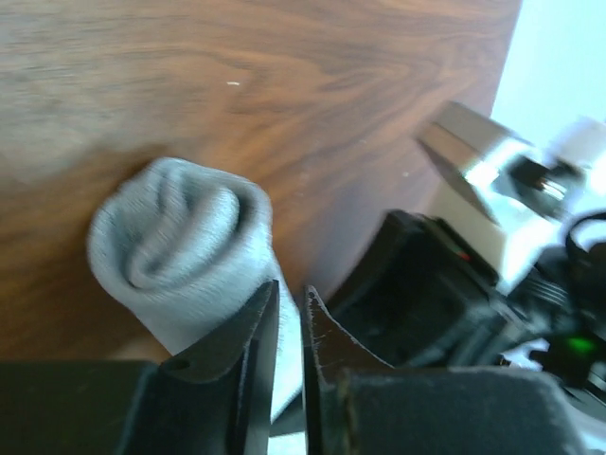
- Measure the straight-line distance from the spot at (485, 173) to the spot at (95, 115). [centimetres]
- 12.7 centimetres
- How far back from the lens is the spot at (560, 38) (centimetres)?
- 55.3 centimetres
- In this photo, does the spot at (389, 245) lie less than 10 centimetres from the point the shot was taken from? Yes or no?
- No
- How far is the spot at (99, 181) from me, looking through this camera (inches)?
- 4.0 inches
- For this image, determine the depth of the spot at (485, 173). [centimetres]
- 13.5 centimetres
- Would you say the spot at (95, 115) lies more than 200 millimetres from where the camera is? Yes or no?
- No
